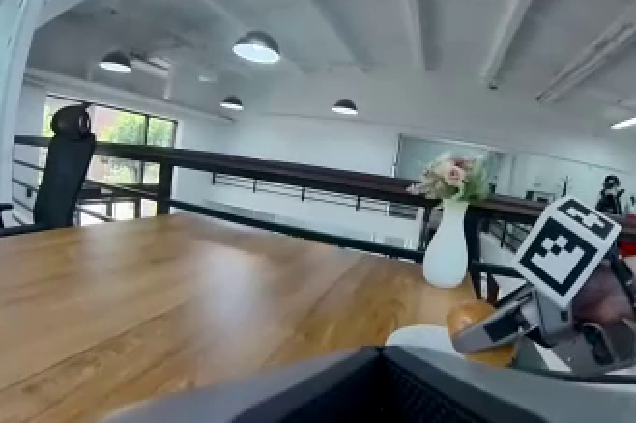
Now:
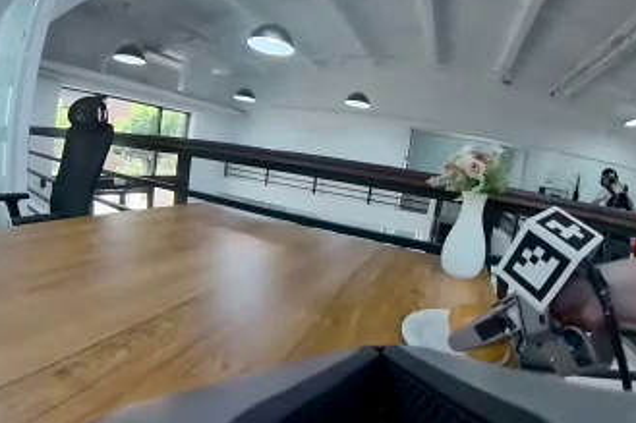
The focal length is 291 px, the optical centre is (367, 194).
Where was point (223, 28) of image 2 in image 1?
[209, 35]
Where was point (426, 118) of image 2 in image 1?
[413, 124]
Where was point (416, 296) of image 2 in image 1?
[395, 307]
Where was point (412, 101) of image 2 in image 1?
[400, 107]
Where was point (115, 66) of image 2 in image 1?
[101, 74]
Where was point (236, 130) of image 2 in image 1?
[223, 138]
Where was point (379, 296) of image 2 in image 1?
[357, 308]
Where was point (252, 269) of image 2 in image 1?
[230, 281]
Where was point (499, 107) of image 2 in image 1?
[486, 112]
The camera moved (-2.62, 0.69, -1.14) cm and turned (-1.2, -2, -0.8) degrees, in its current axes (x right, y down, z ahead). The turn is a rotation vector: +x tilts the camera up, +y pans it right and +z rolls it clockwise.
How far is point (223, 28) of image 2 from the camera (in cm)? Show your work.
In image 1: (209, 35)
Lens distortion: too large to triangulate
Depth ≈ 497.9 cm
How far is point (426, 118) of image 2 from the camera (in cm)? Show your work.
In image 1: (413, 124)
Lens distortion: small
Without the rotation = (413, 124) rotated by (1.2, 2, 0.8) degrees = (425, 118)
Disparity in x = 425 − 426 = -1 px, too small to triangulate
Depth ≈ 597.3 cm
